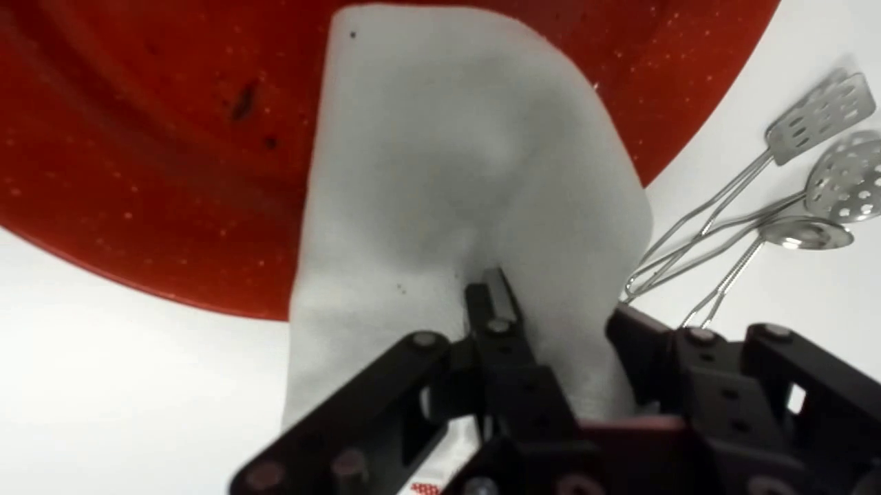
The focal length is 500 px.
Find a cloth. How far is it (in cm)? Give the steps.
Location: (447, 158)
Endpoints: (304, 214), (649, 238)
Size in the image = √((649 - 304)² + (238 - 214)²) = 346 px
Actual size ≈ 10.5 cm
Distance from the camera = focal length × actual size / size in the image = 500 × 10.5 / 346 = 15.2 cm
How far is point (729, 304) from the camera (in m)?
0.308
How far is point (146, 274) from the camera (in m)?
0.148
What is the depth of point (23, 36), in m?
0.124
